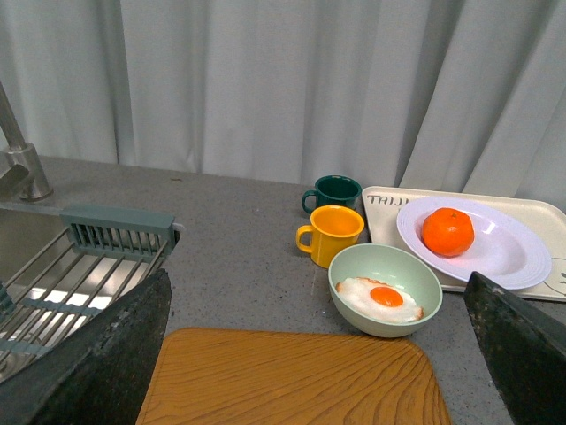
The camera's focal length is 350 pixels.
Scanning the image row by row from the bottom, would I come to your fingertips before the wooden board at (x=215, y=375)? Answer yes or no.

No

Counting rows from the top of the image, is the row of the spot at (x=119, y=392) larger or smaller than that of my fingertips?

Larger

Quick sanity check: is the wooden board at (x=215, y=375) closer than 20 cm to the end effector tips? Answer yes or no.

No

